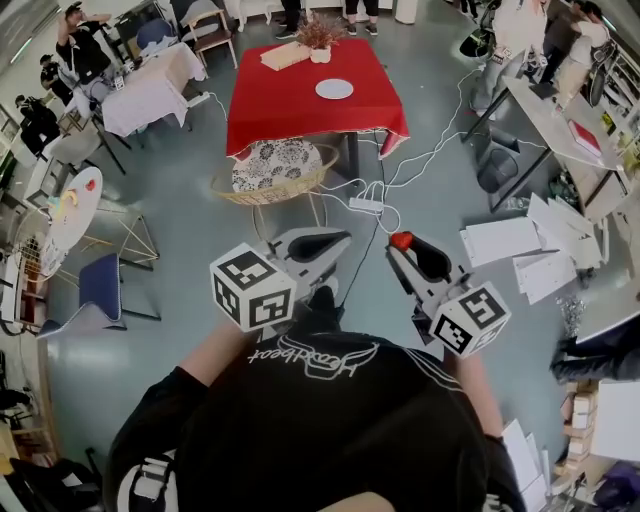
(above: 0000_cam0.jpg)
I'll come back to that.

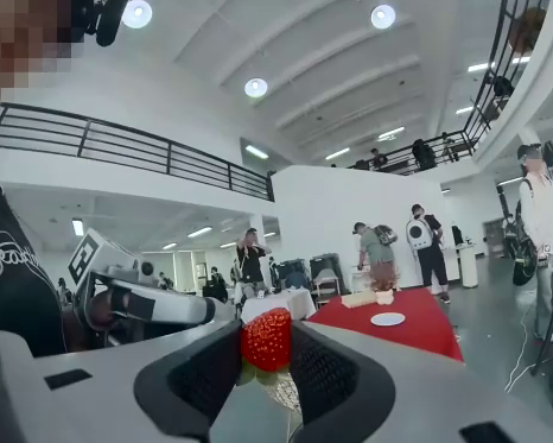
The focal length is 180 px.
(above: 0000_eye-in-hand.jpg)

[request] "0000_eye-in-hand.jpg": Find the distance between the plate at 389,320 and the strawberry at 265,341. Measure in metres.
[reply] approx. 0.86 m
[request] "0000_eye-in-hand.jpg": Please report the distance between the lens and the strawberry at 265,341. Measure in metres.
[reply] approx. 0.09 m
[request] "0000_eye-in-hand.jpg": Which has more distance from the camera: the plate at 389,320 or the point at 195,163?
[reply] the point at 195,163
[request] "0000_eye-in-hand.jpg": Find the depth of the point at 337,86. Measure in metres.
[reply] approx. 4.74 m
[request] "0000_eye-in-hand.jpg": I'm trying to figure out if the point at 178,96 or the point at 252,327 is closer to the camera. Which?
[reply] the point at 252,327
